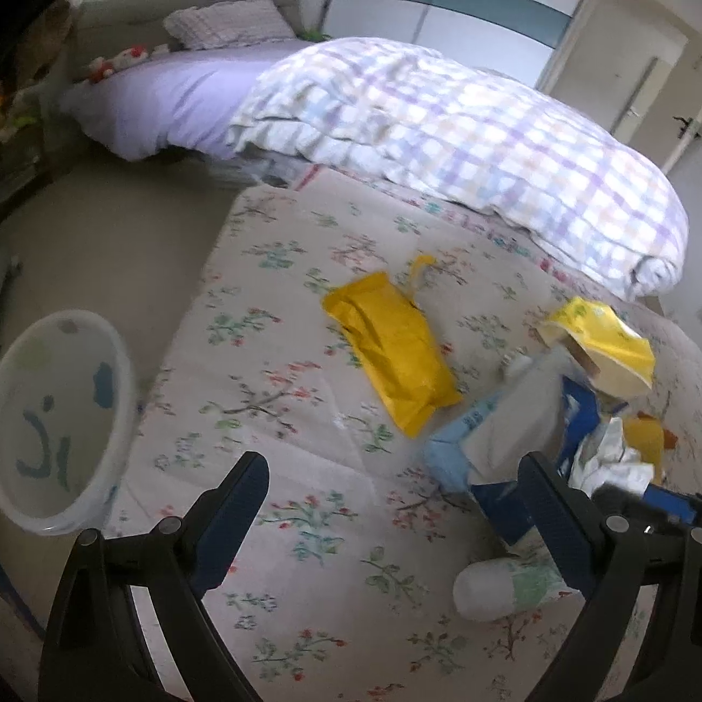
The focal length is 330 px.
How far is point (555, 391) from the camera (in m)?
0.161
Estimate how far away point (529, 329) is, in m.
0.318
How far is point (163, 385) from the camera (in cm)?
18.5
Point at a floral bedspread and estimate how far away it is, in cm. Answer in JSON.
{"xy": [335, 603], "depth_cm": 14.9}
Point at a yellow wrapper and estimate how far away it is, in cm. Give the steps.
Position in the image: (385, 330)
Edges: (364, 369), (429, 329)
Apparent size = sqrt((429 - 364)^2 + (369 - 329)^2) = 76 px
True size ≈ 5.7 cm
Depth = focal length * true size / apparent size = 330 * 5.7 / 76 = 24.8 cm
